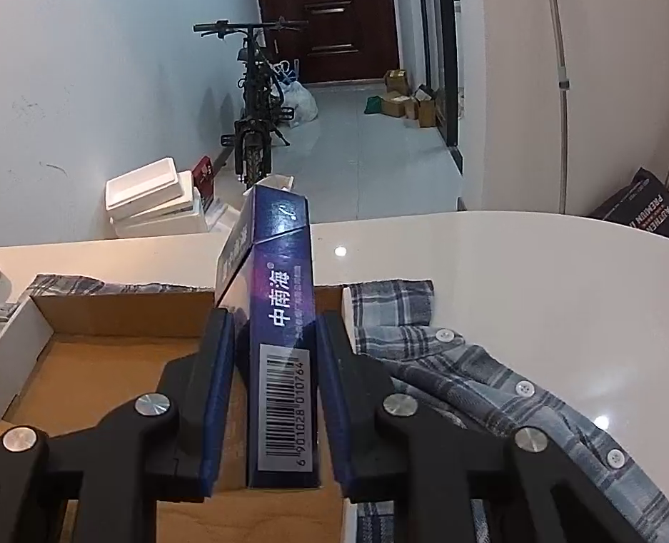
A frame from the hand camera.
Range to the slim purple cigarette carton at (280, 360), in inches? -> I'd estimate 4.2 in.
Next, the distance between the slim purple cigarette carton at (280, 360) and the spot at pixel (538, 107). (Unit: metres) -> approx 1.421 m
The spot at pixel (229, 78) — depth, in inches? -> Approximately 102.8 in.
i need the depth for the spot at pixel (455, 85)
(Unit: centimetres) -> It's roughly 223.9 cm from the lens.
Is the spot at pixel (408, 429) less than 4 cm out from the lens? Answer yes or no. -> no
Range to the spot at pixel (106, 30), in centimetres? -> That's 121.7 cm.
